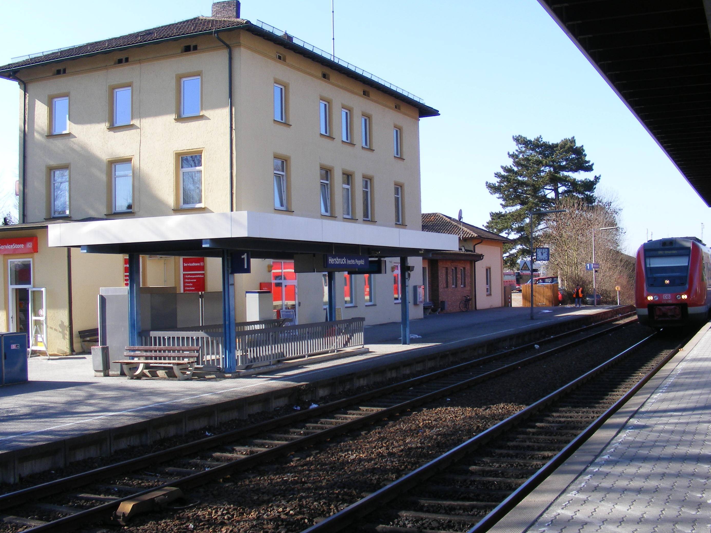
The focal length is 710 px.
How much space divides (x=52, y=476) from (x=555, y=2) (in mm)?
7248

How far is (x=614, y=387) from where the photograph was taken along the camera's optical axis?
1342 cm

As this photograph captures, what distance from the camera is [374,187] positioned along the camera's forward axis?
94.3ft

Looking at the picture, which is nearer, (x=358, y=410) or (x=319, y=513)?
(x=319, y=513)

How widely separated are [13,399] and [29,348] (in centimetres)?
948

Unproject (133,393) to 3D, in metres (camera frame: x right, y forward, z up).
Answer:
(-3.78, 12.02, -2.16)

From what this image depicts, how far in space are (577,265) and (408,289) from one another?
20.2m

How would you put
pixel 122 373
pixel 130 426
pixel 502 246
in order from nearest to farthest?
1. pixel 130 426
2. pixel 122 373
3. pixel 502 246

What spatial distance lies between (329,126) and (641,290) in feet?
39.9

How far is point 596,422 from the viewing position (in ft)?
30.1

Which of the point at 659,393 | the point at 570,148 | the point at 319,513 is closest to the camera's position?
the point at 319,513

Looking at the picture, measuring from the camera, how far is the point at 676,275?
75.2 ft

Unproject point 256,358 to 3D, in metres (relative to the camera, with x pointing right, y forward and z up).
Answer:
(-2.08, 14.98, -1.93)

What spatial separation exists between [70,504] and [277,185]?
57.0ft

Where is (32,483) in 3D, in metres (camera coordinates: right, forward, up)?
(-3.42, 7.47, -2.30)

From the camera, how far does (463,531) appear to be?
5722 mm

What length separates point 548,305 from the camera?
4519 centimetres

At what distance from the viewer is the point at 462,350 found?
61.6 feet

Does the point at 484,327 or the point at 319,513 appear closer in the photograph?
the point at 319,513

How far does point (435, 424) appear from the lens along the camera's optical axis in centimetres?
1007

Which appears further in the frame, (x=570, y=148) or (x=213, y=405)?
(x=570, y=148)

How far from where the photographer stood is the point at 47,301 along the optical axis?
2032 cm

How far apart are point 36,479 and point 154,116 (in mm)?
17083
